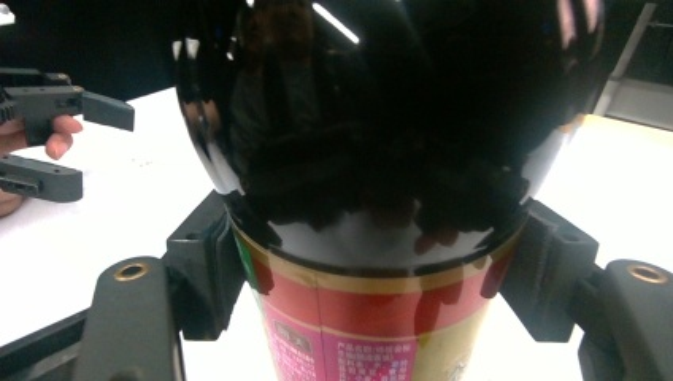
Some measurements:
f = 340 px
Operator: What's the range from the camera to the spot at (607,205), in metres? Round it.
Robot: 0.26
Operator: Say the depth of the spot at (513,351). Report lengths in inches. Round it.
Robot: 7
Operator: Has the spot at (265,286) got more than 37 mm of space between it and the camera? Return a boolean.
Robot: true
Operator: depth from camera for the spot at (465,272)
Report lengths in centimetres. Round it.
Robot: 6
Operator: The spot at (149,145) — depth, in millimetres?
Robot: 352
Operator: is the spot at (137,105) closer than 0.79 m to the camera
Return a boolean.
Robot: true
